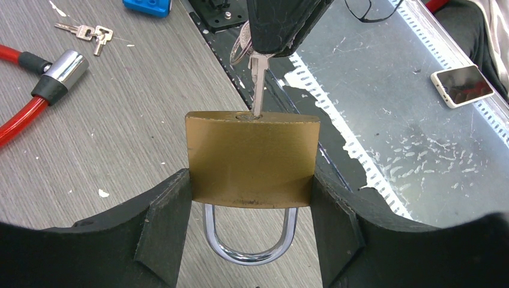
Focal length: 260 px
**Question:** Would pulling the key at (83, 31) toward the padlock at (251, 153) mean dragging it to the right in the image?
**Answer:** yes

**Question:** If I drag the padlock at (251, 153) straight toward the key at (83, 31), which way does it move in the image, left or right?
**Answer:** left

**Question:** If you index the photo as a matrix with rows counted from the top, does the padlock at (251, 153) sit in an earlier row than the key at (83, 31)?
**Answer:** no

